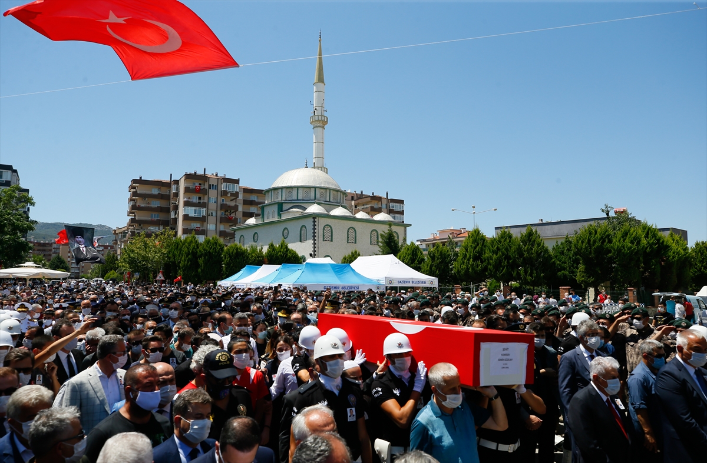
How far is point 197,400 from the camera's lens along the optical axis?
3277mm

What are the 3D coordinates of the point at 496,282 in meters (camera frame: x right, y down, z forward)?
(11.95, 4.24, 42.72)

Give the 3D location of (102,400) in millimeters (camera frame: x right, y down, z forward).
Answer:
(-2201, 1490, 4484)

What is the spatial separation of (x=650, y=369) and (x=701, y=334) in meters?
0.68

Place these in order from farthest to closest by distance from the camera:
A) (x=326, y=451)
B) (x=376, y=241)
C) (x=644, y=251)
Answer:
(x=376, y=241)
(x=644, y=251)
(x=326, y=451)

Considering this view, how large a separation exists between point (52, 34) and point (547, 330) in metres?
8.53

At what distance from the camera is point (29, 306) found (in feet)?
46.2

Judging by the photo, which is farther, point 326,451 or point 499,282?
point 499,282

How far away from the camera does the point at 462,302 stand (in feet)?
42.3

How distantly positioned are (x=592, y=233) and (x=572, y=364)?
36.4 meters

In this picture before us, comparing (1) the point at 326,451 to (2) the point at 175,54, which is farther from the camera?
(2) the point at 175,54

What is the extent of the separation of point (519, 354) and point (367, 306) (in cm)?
838

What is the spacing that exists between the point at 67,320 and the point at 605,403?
6.25 m

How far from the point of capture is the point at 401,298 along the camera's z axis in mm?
17562

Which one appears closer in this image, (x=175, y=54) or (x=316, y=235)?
(x=175, y=54)

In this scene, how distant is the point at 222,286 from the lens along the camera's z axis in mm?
31281

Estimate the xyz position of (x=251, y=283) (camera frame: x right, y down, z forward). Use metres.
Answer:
(-5.43, 2.75, 27.14)

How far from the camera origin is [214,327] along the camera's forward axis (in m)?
9.77

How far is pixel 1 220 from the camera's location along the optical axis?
28000 mm

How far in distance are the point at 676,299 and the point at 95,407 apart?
22.2 m

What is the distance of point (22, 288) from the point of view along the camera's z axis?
28.5 meters

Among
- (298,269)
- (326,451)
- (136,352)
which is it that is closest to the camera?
(326,451)

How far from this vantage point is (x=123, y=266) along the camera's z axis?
63.8m
